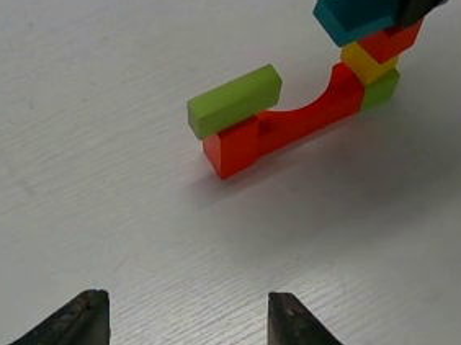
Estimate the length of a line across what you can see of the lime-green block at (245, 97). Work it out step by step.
True size ≈ 5.2 cm
Edges: (190, 122), (281, 81)
Apparent size = √((281 - 190)² + (122 - 81)²) = 100 px
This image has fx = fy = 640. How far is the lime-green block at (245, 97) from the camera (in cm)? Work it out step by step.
Distance = focal length × true size / apparent size = 640 × 5.2 / 100 = 33.3 cm
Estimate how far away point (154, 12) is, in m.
0.445
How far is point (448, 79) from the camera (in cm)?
41.8
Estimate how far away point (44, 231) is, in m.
0.385
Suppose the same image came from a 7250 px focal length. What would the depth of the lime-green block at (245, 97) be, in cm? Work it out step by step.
Distance = focal length × true size / apparent size = 7250 × 5.2 / 100 = 377.0 cm
